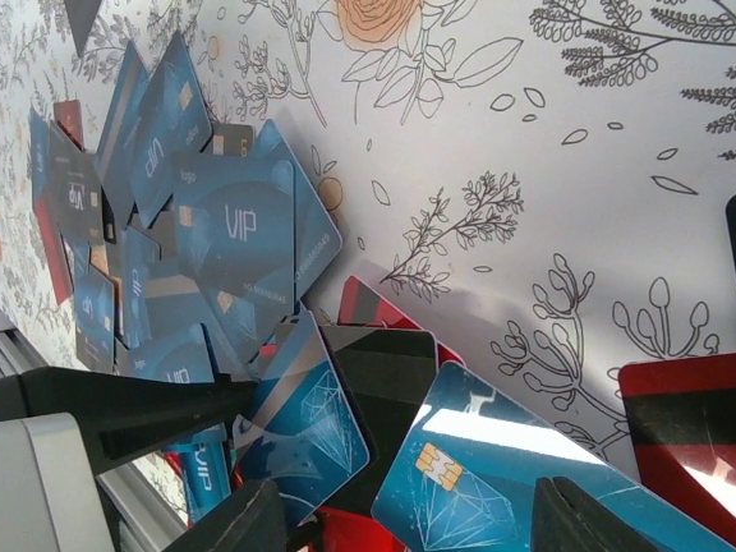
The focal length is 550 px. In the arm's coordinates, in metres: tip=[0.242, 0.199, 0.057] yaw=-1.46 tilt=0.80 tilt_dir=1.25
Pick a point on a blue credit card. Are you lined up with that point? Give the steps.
Blue credit card: at (482, 447)
Going straight down, the gripper lands at: (540, 442)
Offset right in the picture ≈ -0.014 m
Offset up in the picture ≈ -0.005 m
Picture right, in the arm's axes = (cos(yaw), sin(yaw)) = (cos(-1.46), sin(-1.46)) = (0.111, -0.994)
Picture up, in the arm's axes = (-sin(yaw), cos(yaw)) = (0.994, 0.111)
Move = offset right · picture right + offset up · picture up = -0.014 · (0.111, -0.994) + (-0.005) · (0.994, 0.111) = (-0.007, 0.013) m
New position = tip + move = (0.242, 0.199) + (-0.007, 0.013) = (0.235, 0.212) m
Distance to move = √((-0.007)² + 0.013²) = 0.015 m
Lined up (within 0.02 m)? 0.015 < 0.02, so yes
